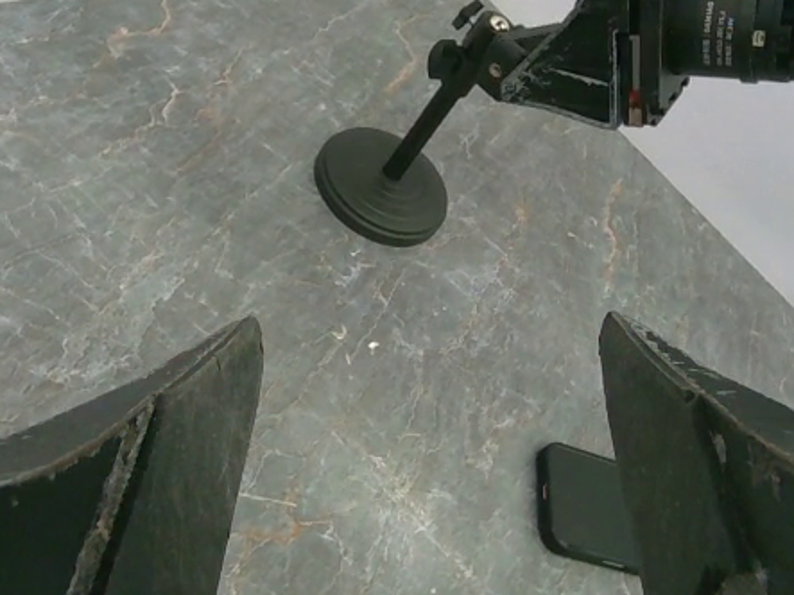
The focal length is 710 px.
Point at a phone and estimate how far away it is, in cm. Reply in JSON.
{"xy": [585, 524], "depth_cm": 45.9}
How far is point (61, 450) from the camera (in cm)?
8.0
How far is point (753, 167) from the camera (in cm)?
80.9
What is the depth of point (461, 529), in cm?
42.6
